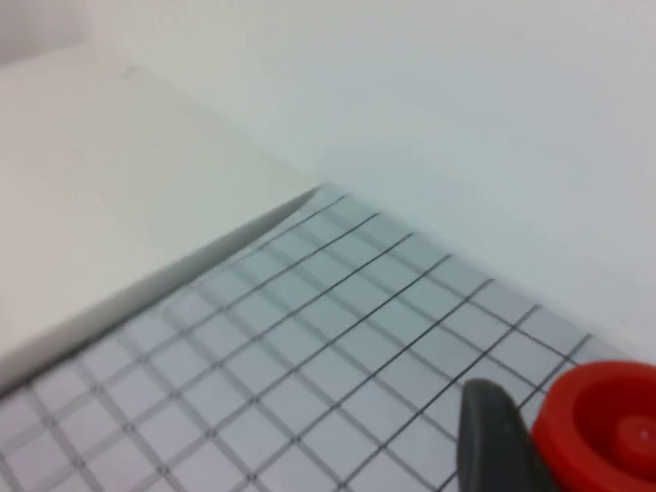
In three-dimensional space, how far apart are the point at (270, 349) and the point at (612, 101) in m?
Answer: The straight-line distance between the point at (270, 349) and the point at (612, 101) is 0.310 m.
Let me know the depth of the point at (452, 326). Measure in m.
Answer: Looking through the camera, the point at (452, 326) is about 0.524 m away.
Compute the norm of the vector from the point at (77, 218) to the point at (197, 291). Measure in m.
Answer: The actual distance between the point at (77, 218) and the point at (197, 291) is close to 0.210 m.
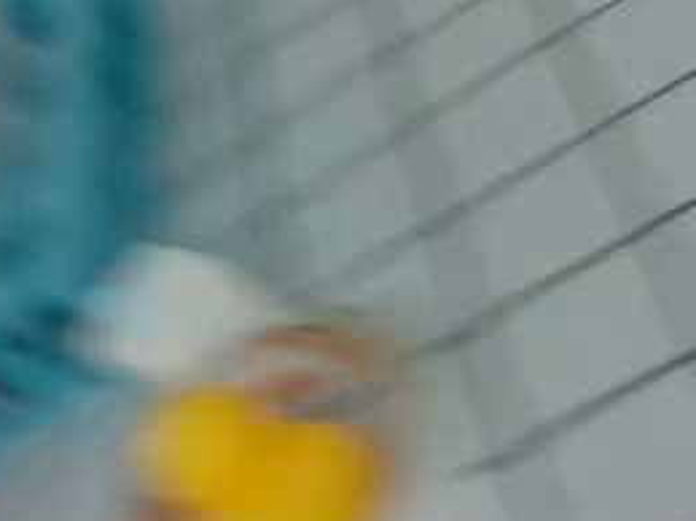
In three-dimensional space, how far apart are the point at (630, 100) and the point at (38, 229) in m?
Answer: The straight-line distance between the point at (630, 100) and the point at (38, 229) is 0.142 m.
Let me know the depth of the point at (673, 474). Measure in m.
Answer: Looking through the camera, the point at (673, 474) is about 0.301 m away.
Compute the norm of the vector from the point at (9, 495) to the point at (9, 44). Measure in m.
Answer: The actual distance between the point at (9, 495) and the point at (9, 44) is close to 0.118 m.
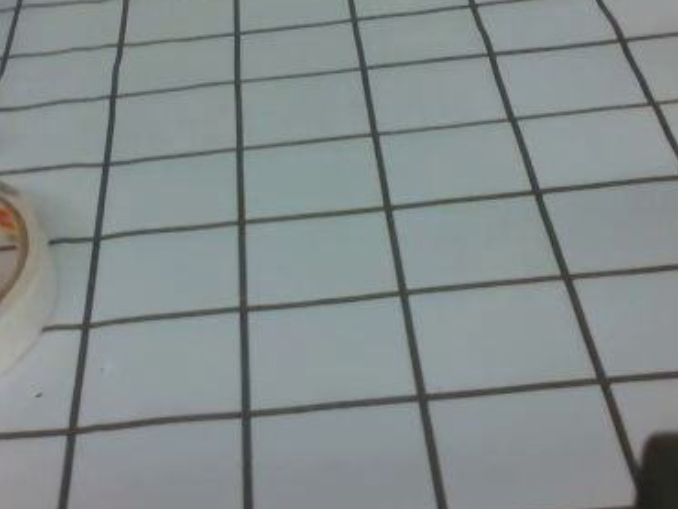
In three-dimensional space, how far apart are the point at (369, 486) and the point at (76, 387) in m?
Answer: The straight-line distance between the point at (369, 486) and the point at (76, 387) is 0.083 m.
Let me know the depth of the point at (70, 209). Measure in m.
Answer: Looking through the camera, the point at (70, 209) is about 0.344 m away.
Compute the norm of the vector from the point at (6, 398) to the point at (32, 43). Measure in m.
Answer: The actual distance between the point at (6, 398) and the point at (32, 43) is close to 0.174 m.
